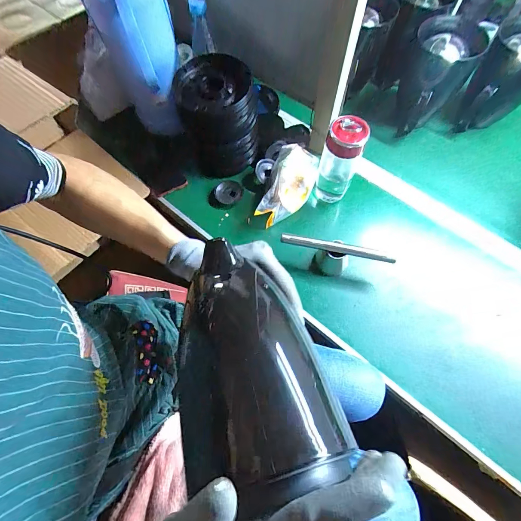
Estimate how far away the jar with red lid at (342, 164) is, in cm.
58.0
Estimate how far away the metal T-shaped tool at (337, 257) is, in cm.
56.4
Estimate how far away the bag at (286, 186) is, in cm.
62.7
